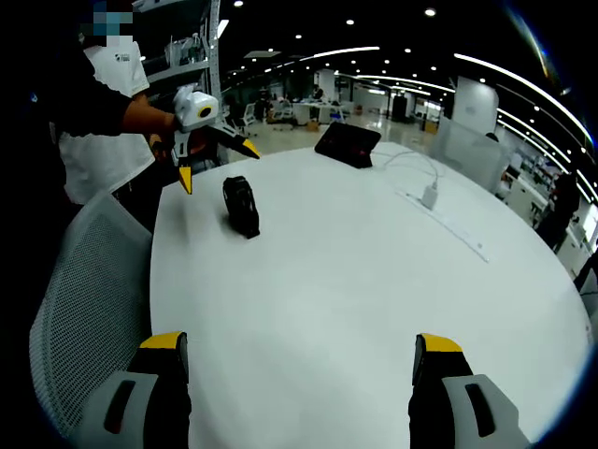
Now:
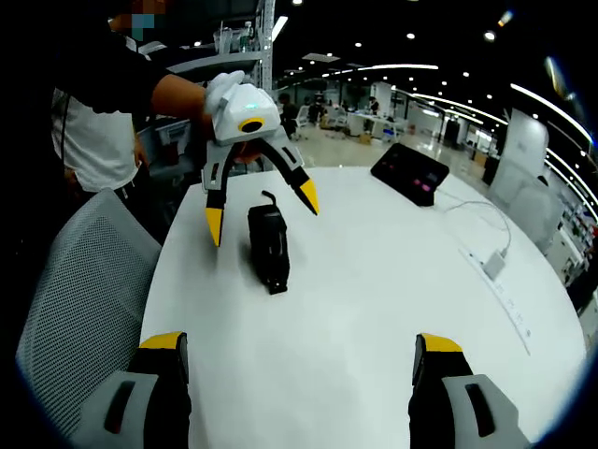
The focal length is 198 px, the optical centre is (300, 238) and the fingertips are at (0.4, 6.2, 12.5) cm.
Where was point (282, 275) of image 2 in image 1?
[253, 222]
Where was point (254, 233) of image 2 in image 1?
[229, 196]
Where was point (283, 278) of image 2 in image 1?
[255, 226]
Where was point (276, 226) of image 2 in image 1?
[245, 187]
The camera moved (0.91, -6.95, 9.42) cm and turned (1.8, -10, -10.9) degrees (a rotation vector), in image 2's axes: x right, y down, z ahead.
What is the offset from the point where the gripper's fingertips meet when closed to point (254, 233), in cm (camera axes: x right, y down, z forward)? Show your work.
Match in image 1: (229, 196)
Lens distortion: too large to triangulate
Depth by eye ~ 24.4 cm
Right of the camera = (x - centre x) * depth / focal length = (254 - 300) * 24.4 / 198 = -5.7 cm
Down from the camera = (y - centre y) * depth / focal length = (233 - 238) * 24.4 / 198 = -0.6 cm
From the fingertips = (right, down, depth) - fingertips = (-5.7, -0.6, 24.4) - (0.4, 6.2, 12.5) = (-6.1, -6.8, 11.9) cm
Between the fingers? no
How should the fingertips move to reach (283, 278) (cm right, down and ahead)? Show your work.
Match in image 1: (255, 226)
Lens distortion: small
Without the rotation = (255, 226) rotated by (-1.8, 10, 10.9) degrees = (293, 228)
Shift in y = 228 - 278 = -50 px
Pixels from centre = 228 - 238 = -10 px
Depth = (focal length * move down - pixels from centre * move ahead) / shift = (198 * (-6.95) - (-10) * 9.42) / (-50) = (-1376.1 - (-94.2)) / (-50) = -1281.9 / (-50) = 25.6 cm
Right of the camera = (x - centre x) * depth / focal length = (283 - 300) * 25.6 / 198 = -2.2 cm
Down from the camera = (y - centre y) * depth / focal length = (278 - 238) * 25.6 / 198 = 5.2 cm
From the fingertips = (right, down, depth) - fingertips = (-2.2, 5.2, 25.6) - (0.4, 6.2, 12.5) = (-2.6, -1.0, 13.1) cm
Between the fingers? no
